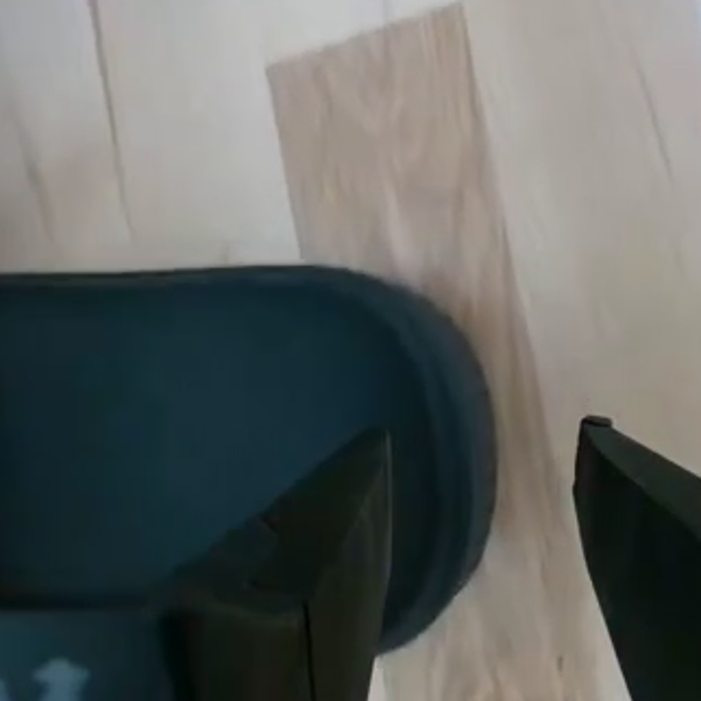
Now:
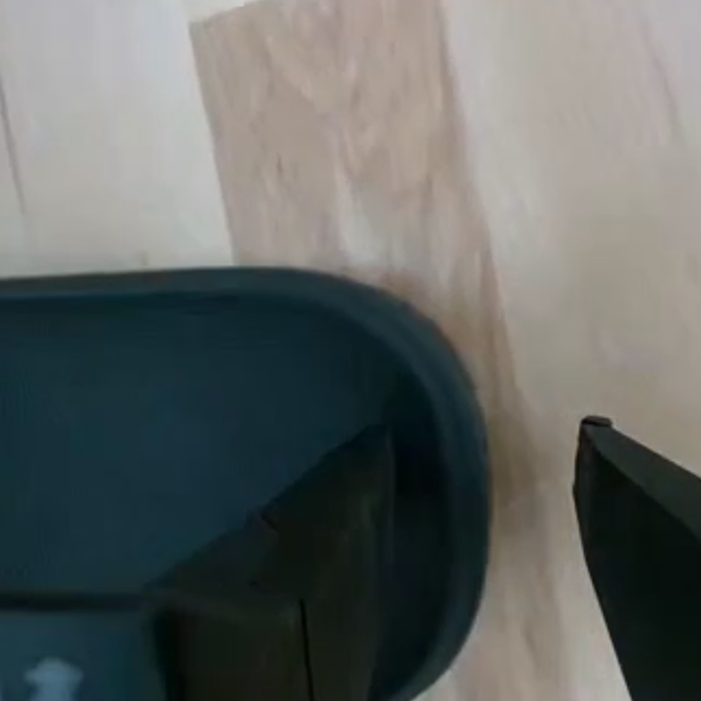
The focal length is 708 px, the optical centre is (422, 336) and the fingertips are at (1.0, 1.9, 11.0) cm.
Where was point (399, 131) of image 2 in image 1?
[437, 151]
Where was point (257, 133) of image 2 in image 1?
[320, 153]
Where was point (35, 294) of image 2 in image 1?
[138, 282]
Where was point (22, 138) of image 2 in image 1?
[129, 159]
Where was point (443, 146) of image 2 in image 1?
[472, 164]
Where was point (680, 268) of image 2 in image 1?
[668, 268]
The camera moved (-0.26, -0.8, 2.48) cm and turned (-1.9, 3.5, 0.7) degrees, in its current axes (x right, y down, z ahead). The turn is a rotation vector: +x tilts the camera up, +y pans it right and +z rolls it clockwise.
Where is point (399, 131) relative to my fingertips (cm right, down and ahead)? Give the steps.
Match in image 1: (437, 151)
Lens distortion: small
Without the rotation = (437, 151) rotated by (1.9, -3.5, -0.7) degrees = (391, 126)
Shift in x = 391 - 399 = -8 px, too small to triangulate
Estimated depth ≈ 12.0 cm
Right of the camera = (x - centre x) * depth / focal length = (399 - 422) * 12.0 / 708 = -0.4 cm
Down from the camera = (y - centre y) * depth / focal length = (131 - 336) * 12.0 / 708 = -3.5 cm
From the fingertips = (right, down, depth) - fingertips = (-0.4, -3.5, 12.0) - (1.0, 1.9, 11.0) = (-1.4, -5.4, 1.0) cm
Is that point where the fingertips would close? no
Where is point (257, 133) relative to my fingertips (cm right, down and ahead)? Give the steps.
Match in image 1: (320, 153)
Lens distortion: small
Without the rotation = (320, 153) rotated by (1.9, -3.5, -0.7) degrees = (272, 127)
Shift in x = 272 - 257 = 15 px
Pixels from centre = 272 - 422 = -150 px
Depth = (focal length * move right - pixels from centre * move ahead) / shift = (708 * (-0.26) - (-150) * 2.48) / 15 = (-184.08 - (-372)) / 15 = 187.92 / 15 = 12.5 cm
Right of the camera = (x - centre x) * depth / focal length = (257 - 422) * 12.5 / 708 = -2.9 cm
Down from the camera = (y - centre y) * depth / focal length = (133 - 336) * 12.5 / 708 = -3.6 cm
From the fingertips = (right, down, depth) - fingertips = (-2.9, -3.6, 12.5) - (1.0, 1.9, 11.0) = (-3.9, -5.5, 1.5) cm
Is that point where the fingertips would close? no
